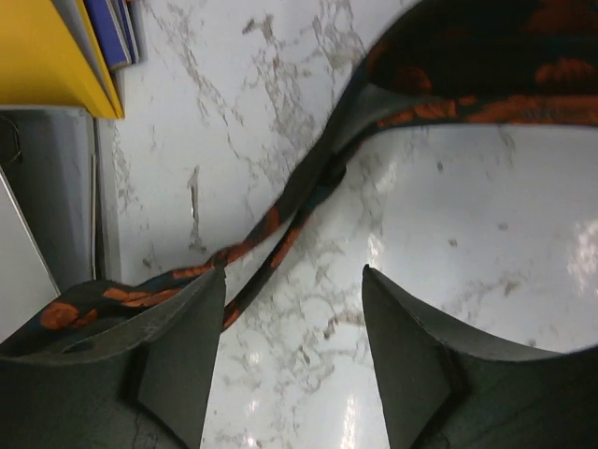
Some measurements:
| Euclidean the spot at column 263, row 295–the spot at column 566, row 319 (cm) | 16.6 |
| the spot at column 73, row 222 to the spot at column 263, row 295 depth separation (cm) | 7.2 |
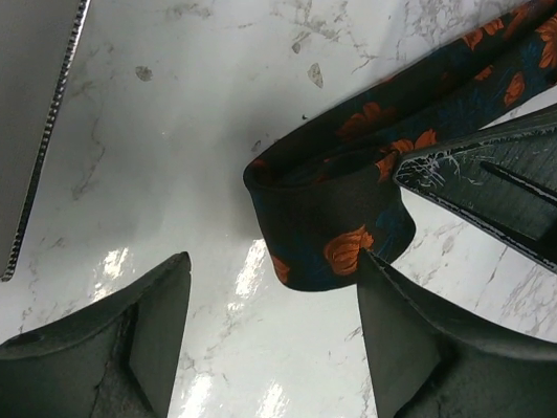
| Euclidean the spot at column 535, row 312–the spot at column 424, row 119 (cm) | 31.8 |
